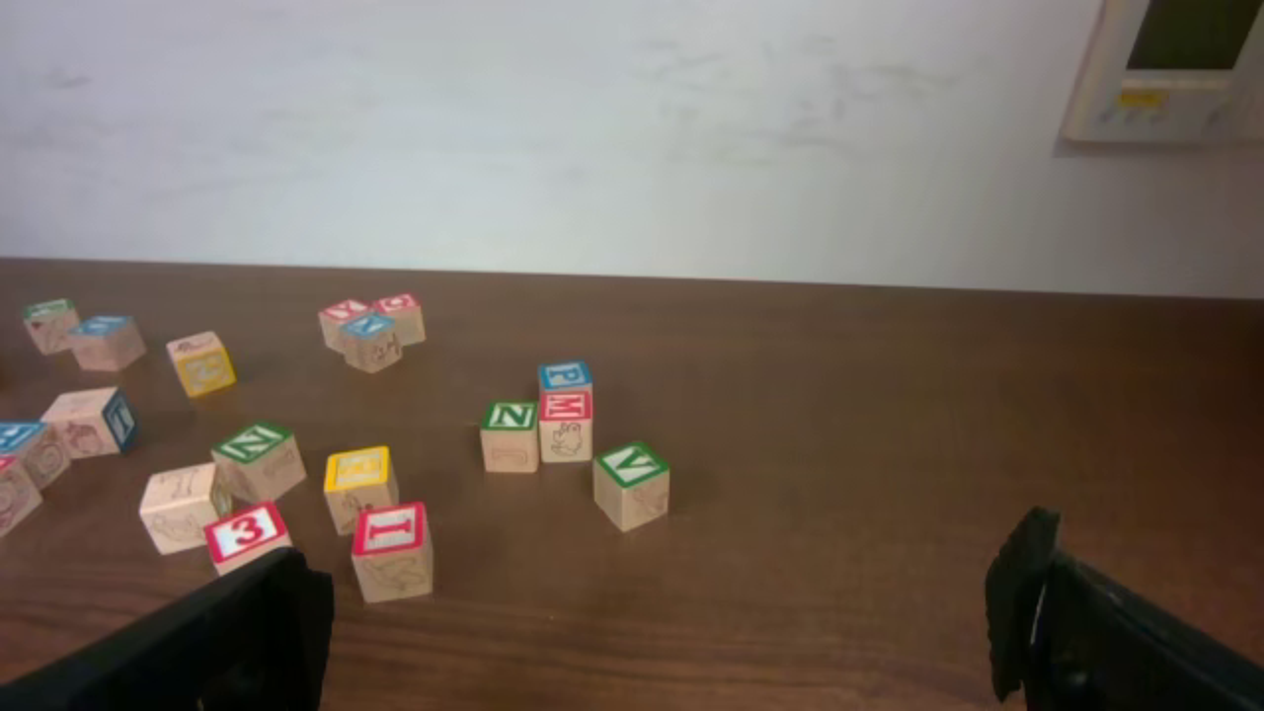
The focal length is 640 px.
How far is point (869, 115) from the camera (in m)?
0.54
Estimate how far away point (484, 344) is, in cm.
50.5
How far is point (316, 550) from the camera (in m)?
0.32
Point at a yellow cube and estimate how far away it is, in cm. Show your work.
Position in the image: (200, 356)
Edge pixels: (192, 336), (211, 390)
Size in the image = √((211 - 192)² + (390 - 336)²) = 57 px
True size ≈ 4.0 cm
Distance from the camera = focal length × true size / size in the image = 640 × 4.0 / 57 = 44.9 cm
